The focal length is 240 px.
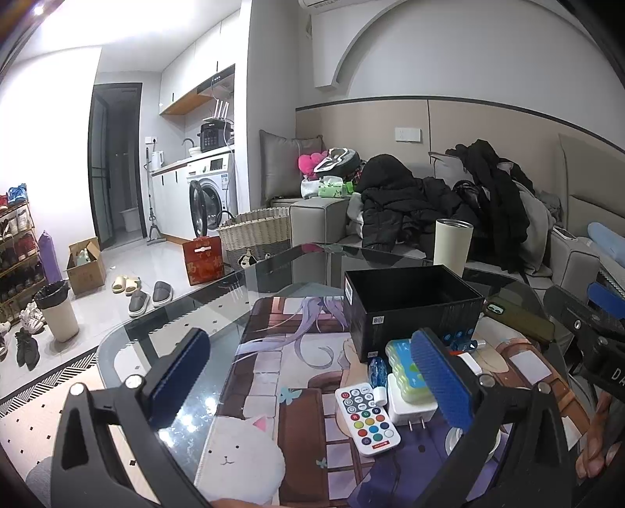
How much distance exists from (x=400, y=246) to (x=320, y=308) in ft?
2.152

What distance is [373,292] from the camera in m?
0.359

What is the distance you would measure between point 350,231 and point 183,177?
1.747m

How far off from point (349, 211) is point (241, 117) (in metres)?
0.965

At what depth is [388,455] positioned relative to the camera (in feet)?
0.482

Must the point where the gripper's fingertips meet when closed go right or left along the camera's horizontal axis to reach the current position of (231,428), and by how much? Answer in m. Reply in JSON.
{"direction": "left", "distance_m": 0.076}

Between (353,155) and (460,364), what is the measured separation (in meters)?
1.458

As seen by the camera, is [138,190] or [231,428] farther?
[138,190]

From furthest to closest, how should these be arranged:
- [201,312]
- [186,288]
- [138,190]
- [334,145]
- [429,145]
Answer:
1. [138,190]
2. [334,145]
3. [186,288]
4. [429,145]
5. [201,312]

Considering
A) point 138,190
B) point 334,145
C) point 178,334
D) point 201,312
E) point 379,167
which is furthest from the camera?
point 138,190

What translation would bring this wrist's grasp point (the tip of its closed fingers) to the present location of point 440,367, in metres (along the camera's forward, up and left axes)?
(-0.053, -0.007, -0.051)

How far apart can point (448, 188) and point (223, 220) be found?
1.395 metres

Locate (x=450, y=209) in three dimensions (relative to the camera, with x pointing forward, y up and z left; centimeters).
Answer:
(83.3, 20.4, -56.3)

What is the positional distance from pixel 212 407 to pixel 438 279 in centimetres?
37.2

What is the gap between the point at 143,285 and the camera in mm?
1417

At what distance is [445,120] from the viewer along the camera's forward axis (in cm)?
112.2

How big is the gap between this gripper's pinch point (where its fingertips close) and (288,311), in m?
0.257

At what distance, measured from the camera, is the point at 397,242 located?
916 mm

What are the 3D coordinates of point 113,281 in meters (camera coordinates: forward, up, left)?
(1.441, -0.173, 1.589)

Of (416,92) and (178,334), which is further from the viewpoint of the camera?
(416,92)

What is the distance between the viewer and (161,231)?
252.6 cm

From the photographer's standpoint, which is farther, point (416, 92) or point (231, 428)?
point (416, 92)

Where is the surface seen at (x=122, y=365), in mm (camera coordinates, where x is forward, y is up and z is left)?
(249, -157, 281)

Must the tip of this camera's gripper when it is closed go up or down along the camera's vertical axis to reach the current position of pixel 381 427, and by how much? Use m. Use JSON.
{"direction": "down", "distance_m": 0.115}

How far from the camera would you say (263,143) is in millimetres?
1425

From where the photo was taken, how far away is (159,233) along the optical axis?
2538 mm

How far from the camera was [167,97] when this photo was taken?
6.656ft
